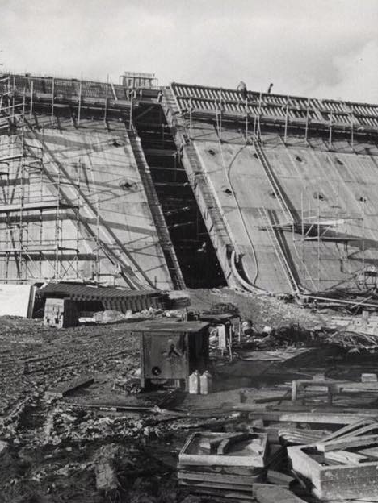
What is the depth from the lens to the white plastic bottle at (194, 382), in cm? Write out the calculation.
Opposite edges: (195, 370), (195, 394)
Real span across the view ≈ 32.4 cm
Span in pixels = 394 - 370 = 24 px
Focal length ≈ 630 px
Depth = focal length × real span / span in pixels = 630 × 32.4 / 24 = 850.5 cm
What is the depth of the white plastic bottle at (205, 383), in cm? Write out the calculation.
Opposite edges: (204, 370), (206, 394)
Real span across the view ≈ 32.9 cm
Span in pixels = √((206 - 204)² + (394 - 370)²) = 24 px
Depth = focal length × real span / span in pixels = 630 × 32.9 / 24 = 863.6 cm
